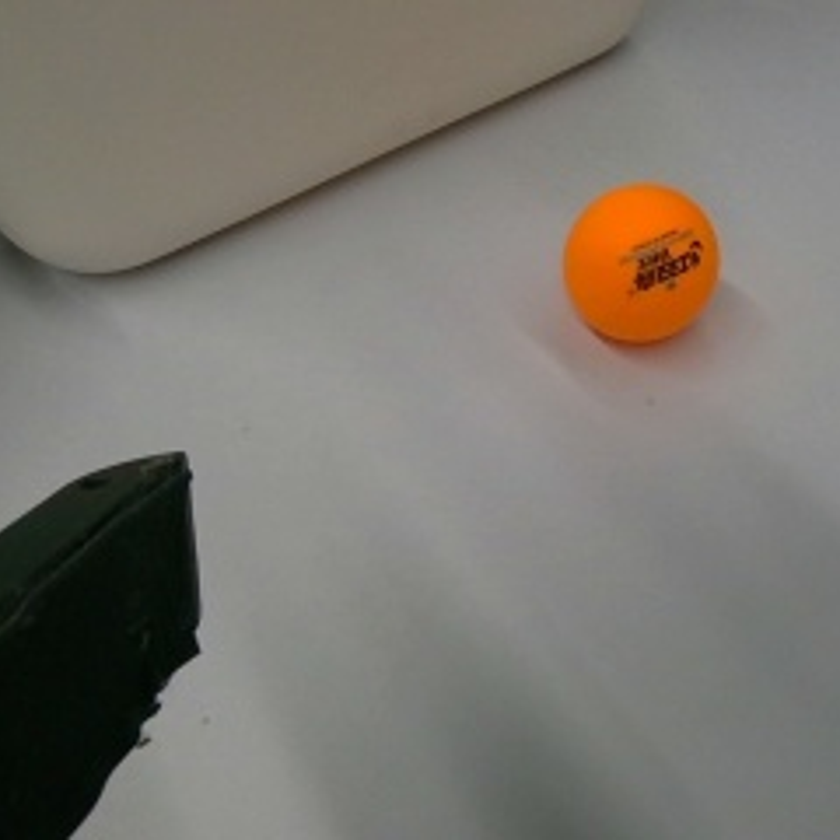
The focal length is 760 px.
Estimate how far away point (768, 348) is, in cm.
20.6
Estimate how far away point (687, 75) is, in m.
0.289
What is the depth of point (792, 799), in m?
0.140
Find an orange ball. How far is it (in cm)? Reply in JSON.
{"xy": [642, 257], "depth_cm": 18.1}
